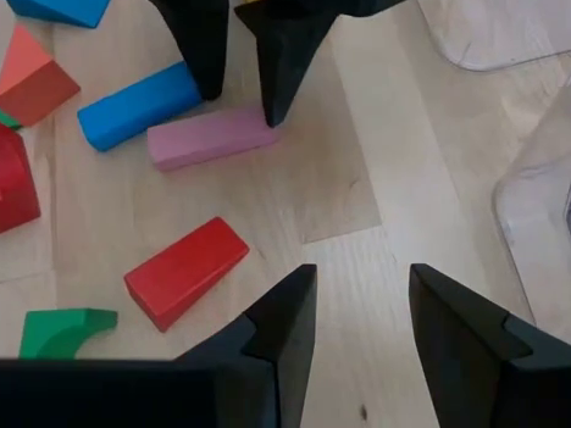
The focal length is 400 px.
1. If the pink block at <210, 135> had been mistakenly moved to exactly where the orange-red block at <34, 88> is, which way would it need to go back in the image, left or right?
right
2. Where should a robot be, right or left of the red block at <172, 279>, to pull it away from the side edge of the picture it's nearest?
right
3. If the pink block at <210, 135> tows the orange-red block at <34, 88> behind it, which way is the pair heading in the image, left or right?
right
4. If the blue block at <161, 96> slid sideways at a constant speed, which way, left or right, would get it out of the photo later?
right
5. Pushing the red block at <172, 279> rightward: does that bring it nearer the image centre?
yes
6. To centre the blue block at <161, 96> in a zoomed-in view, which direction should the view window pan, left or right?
left
